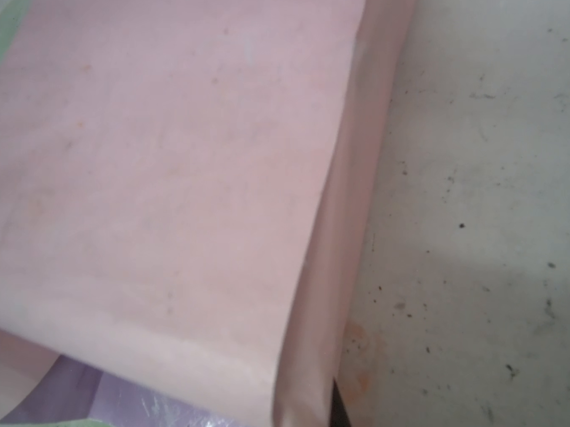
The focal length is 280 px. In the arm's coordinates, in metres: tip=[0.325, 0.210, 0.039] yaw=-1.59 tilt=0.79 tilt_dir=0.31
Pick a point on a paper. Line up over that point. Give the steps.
Paper: at (174, 129)
Spot straight below the gripper: (336, 372)
Error right in the picture ≈ -0.017 m
Error up in the picture ≈ 0.064 m
Picture right, in the arm's axes = (cos(yaw), sin(yaw)) = (cos(-1.59), sin(-1.59)) = (-0.019, -1.000)
Picture up, in the arm's axes = (-sin(yaw), cos(yaw)) = (1.000, -0.019)
Move = error right × picture right + error up × picture up = -0.017 × (-0.019, -1.000) + 0.064 × (1.000, -0.019) = (0.064, 0.016) m
New position = tip + move = (0.325, 0.210) + (0.064, 0.016) = (0.389, 0.226) m
Length of the move = √(0.064² + 0.016²) = 0.066 m
Lined up already (within 0.02 m)? 0.066 ≥ 0.02, so no
